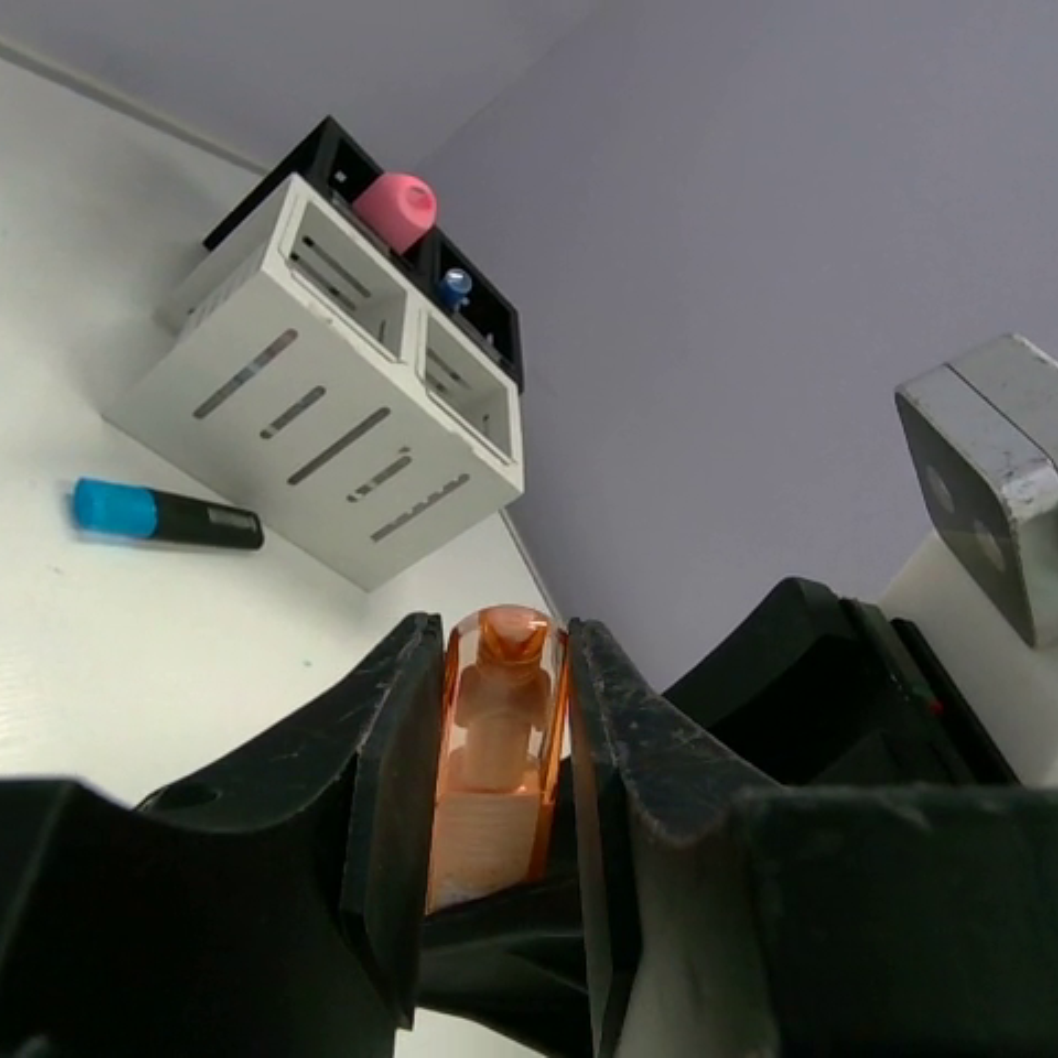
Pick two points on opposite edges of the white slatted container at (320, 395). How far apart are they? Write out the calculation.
Physical size ≈ 21.8 cm
Edge pixels: (188, 279), (451, 537)
Size in the image = sqrt((451 - 188)^2 + (537 - 279)^2) = 368 px
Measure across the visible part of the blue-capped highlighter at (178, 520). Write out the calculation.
Physical size ≈ 10.1 cm
Edge pixels: (74, 502), (263, 535)
Size in the image = sqrt((263 - 74)^2 + (535 - 502)^2) = 192 px
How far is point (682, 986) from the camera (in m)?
0.054
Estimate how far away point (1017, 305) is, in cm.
62.1
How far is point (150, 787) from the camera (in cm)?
35.9
